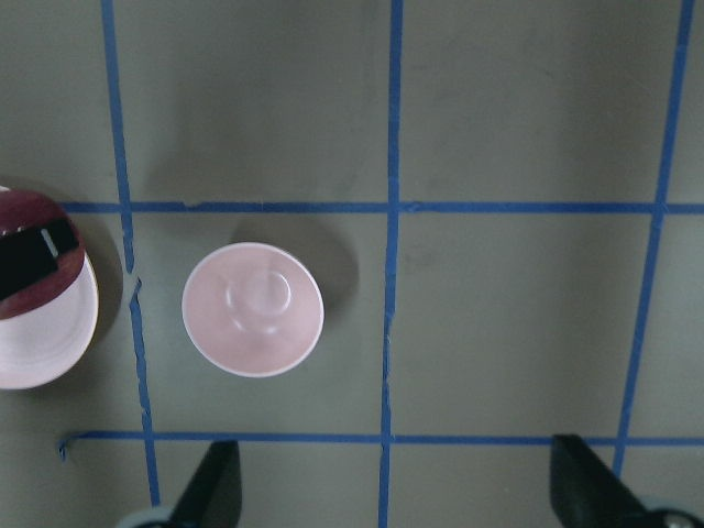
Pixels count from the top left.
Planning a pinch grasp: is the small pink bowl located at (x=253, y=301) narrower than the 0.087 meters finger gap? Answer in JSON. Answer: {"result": false}
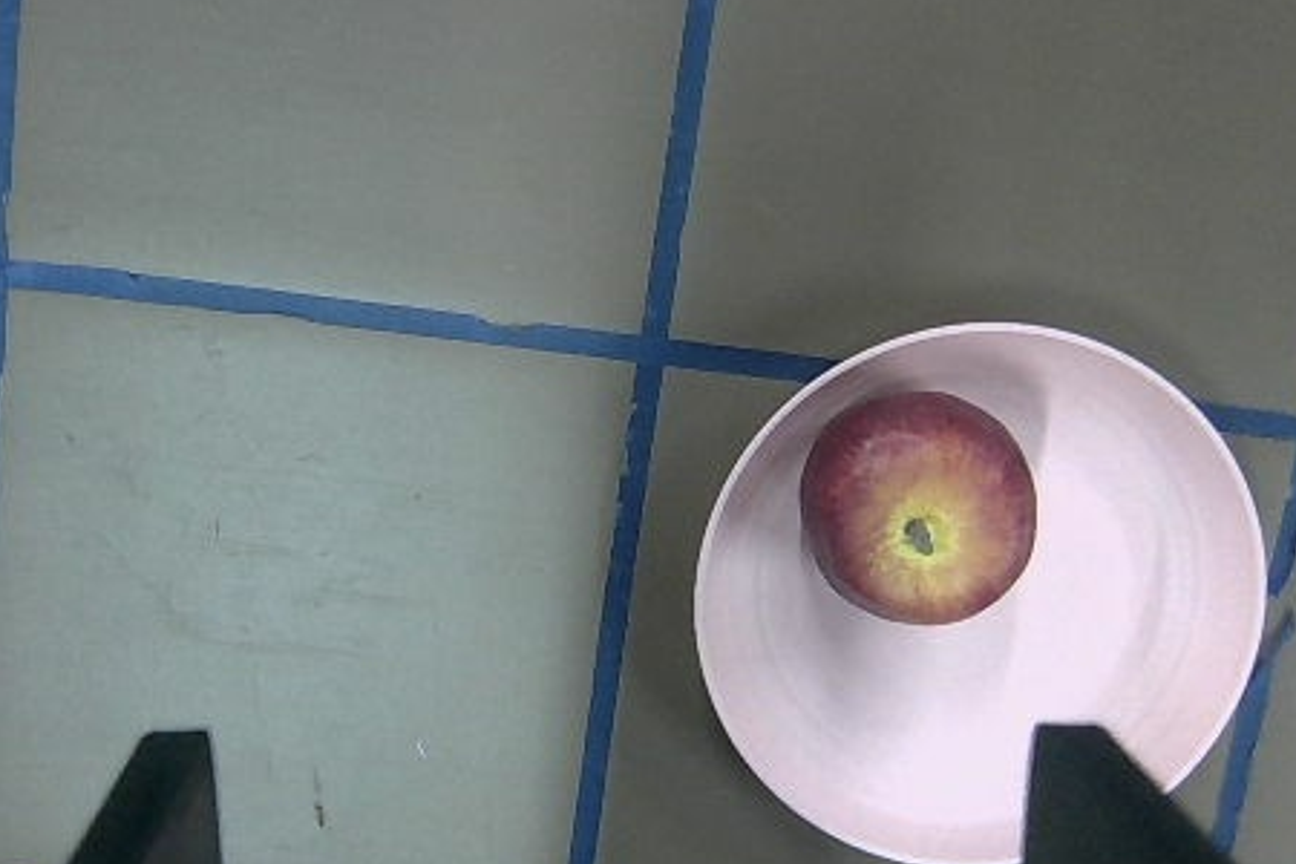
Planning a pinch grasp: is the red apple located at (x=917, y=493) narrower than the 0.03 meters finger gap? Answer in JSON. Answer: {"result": false}
